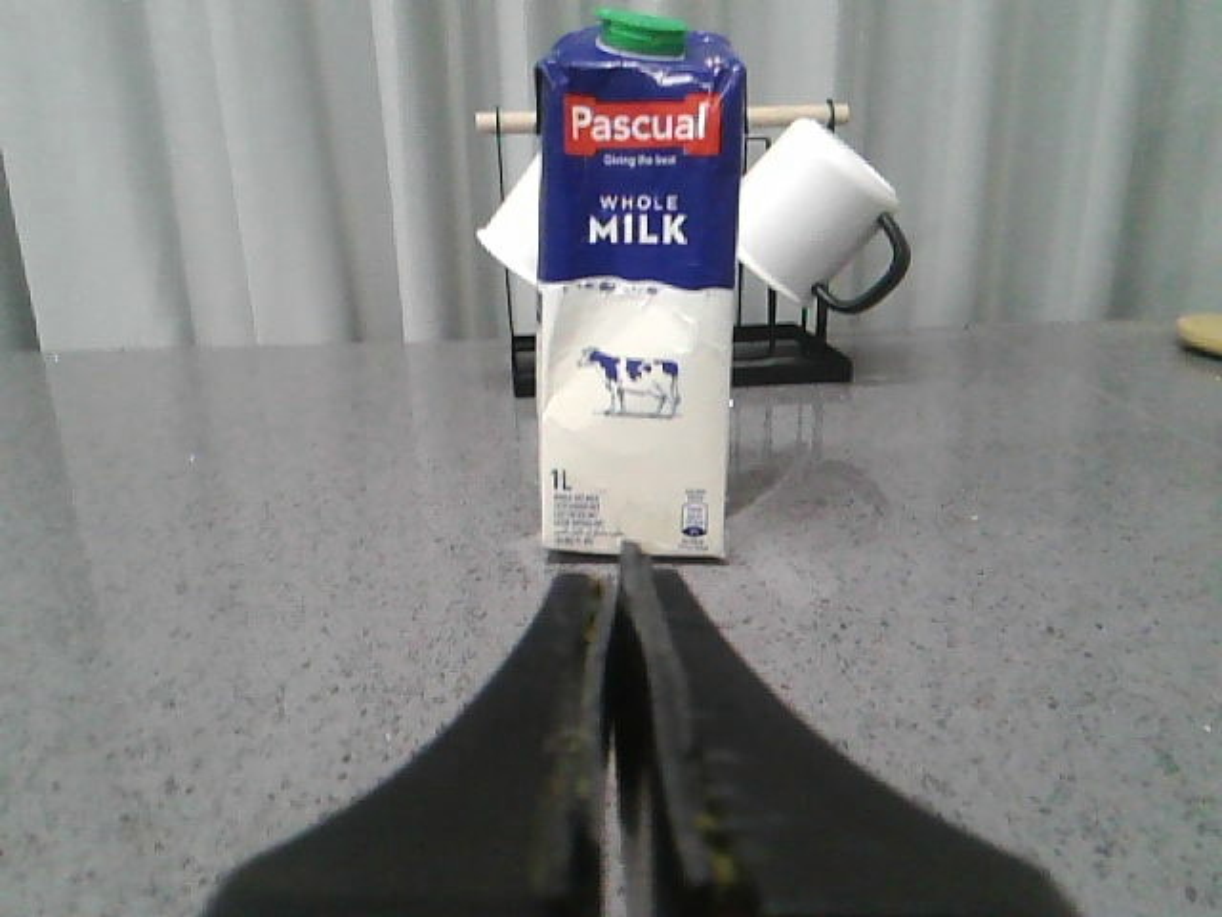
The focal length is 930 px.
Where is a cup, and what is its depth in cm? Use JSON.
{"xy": [816, 201], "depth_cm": 55.3}
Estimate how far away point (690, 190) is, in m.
0.331
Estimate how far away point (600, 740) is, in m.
0.081
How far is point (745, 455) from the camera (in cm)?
49.7
